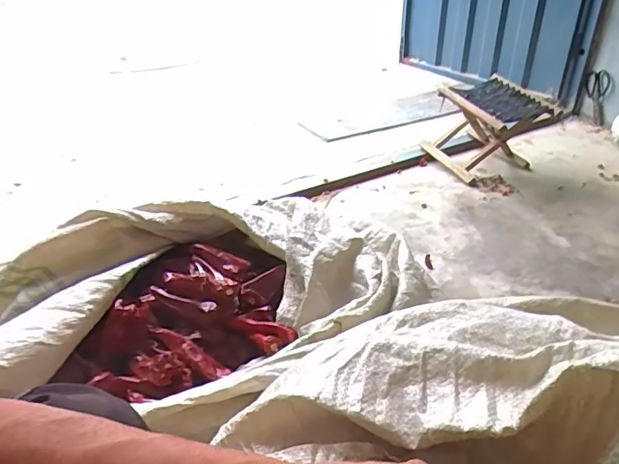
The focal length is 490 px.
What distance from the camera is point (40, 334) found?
53.1cm

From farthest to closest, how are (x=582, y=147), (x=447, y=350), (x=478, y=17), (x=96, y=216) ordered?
(x=478, y=17), (x=582, y=147), (x=96, y=216), (x=447, y=350)

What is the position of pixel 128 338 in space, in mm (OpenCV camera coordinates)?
(-213, 125, 573)

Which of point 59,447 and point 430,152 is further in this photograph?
point 430,152

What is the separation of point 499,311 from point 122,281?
1.461ft

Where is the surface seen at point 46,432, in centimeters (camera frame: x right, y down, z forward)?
(-14.5, 11.1, 26.9)

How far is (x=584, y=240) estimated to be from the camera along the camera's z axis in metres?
1.298

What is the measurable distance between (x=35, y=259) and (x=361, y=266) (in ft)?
1.443

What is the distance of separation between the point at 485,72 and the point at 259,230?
6.806 feet

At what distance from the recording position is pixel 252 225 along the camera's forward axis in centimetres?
71.8

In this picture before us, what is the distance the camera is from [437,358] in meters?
0.404

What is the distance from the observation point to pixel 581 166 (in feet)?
5.561

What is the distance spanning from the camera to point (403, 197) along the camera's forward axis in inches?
61.83

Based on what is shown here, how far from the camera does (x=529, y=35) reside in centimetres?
211.5

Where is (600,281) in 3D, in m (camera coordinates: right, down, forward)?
(0.693, 0.117, 1.162)

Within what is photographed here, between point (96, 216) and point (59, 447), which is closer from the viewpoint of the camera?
point (59, 447)

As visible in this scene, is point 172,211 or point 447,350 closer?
point 447,350

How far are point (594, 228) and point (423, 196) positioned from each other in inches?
18.88

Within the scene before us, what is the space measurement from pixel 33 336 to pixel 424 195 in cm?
122.5

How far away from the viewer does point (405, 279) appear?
681mm

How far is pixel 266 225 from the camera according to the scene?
72.8 centimetres

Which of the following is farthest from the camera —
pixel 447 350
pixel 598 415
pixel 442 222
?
pixel 442 222

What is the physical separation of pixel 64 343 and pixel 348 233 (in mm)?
400
